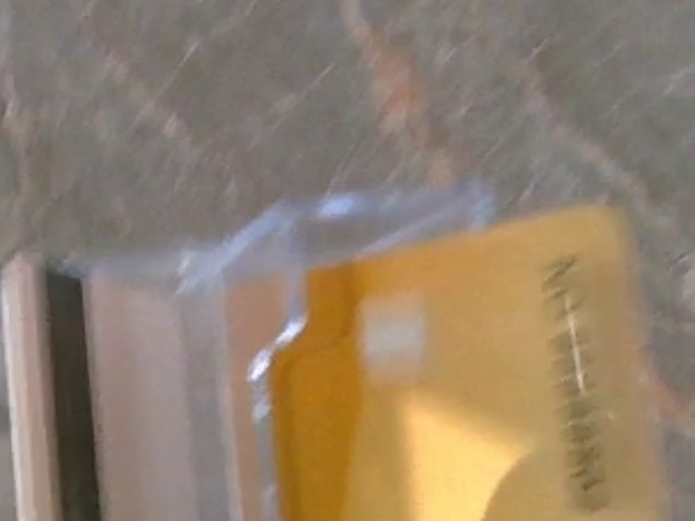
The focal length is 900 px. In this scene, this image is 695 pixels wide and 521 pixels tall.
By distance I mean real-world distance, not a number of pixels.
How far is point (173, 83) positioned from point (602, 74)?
9.8 cm

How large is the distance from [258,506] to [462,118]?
0.122 metres

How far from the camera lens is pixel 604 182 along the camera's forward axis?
0.216 m

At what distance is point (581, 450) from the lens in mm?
92

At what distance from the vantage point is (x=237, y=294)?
11.5 cm

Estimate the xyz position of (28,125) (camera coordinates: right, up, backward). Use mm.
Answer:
(-69, 30, -189)

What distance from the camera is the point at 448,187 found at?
207 millimetres

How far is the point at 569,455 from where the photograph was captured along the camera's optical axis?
0.093m

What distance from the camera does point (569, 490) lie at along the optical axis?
9.2 cm

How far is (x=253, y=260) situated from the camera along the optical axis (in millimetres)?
114

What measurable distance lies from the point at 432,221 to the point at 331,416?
0.101 m

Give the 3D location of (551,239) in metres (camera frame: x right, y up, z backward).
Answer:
(0.020, 0.002, -0.094)

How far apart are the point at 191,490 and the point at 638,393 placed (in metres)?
0.054

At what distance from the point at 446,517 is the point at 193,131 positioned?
0.120 meters

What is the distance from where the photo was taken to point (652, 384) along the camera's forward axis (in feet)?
0.689

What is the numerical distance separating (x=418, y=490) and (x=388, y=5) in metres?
0.137

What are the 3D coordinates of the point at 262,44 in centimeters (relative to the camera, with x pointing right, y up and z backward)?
(-1.9, 4.8, -20.4)

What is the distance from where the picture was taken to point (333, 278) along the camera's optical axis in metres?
0.109
